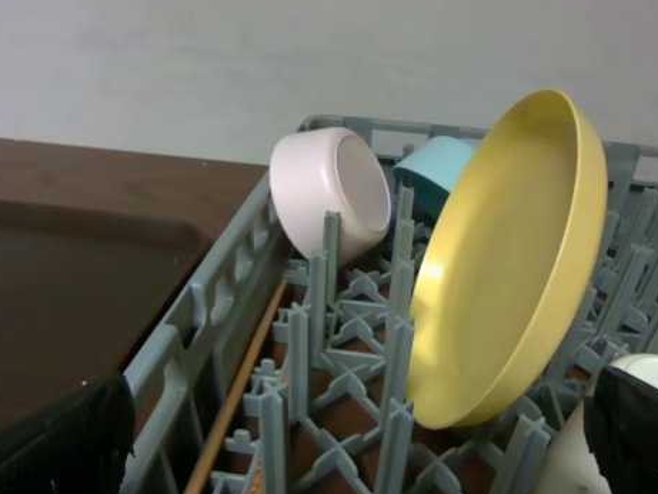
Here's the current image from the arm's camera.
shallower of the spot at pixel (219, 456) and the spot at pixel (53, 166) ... The spot at pixel (219, 456).
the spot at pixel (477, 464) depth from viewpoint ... 0.264 metres.
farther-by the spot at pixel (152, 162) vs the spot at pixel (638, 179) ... 0.145 metres.
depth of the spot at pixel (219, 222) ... 0.499 metres.
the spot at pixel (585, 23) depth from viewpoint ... 0.491 metres.
